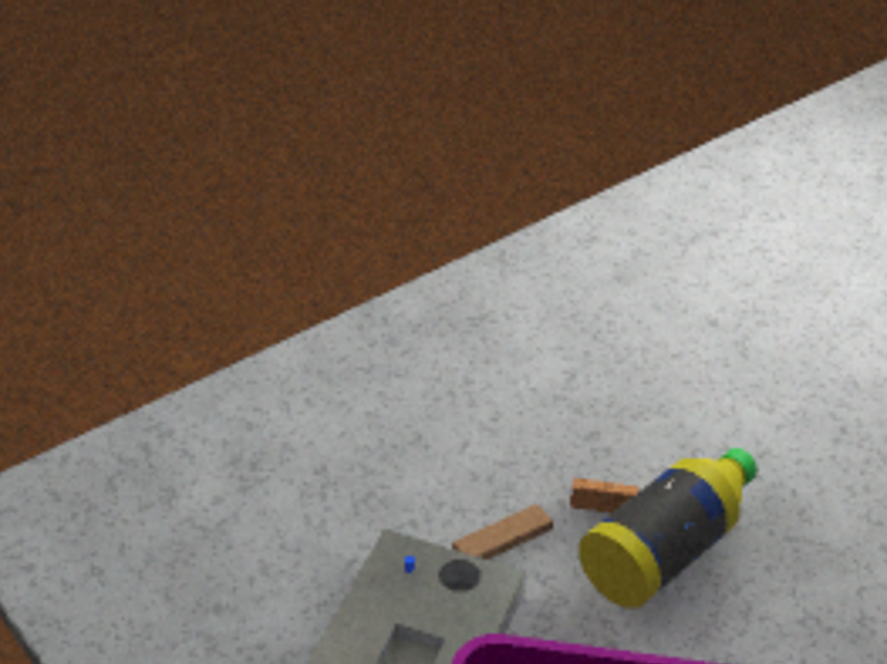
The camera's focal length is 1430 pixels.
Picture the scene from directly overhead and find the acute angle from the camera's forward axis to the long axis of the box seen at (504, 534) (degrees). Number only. 57
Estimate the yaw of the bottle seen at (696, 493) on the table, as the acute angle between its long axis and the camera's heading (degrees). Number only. 44
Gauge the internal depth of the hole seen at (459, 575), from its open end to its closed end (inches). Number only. 1
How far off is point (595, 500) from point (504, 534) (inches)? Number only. 3
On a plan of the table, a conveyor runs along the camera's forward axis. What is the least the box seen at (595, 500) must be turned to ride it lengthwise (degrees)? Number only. 81
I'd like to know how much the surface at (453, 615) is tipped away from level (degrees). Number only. 0
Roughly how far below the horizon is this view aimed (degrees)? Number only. 40
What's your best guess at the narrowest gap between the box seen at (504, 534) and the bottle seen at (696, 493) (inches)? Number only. 2
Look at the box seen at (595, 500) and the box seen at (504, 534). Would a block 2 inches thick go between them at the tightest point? No.
